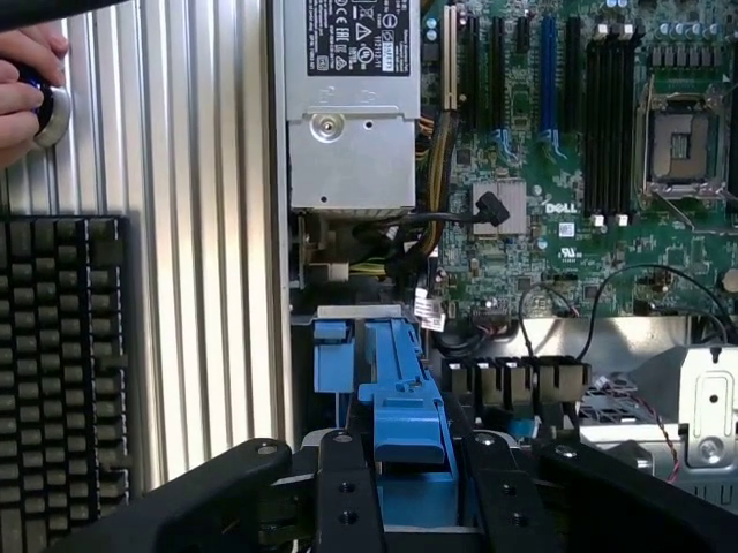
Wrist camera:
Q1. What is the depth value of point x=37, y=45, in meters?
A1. 0.340

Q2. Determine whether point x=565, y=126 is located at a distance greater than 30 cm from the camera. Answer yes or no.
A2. yes

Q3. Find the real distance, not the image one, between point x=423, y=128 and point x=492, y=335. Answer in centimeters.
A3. 18.5

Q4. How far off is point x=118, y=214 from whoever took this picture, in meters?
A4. 0.390

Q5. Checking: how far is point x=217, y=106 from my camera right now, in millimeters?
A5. 388

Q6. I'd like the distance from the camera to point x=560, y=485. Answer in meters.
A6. 0.101

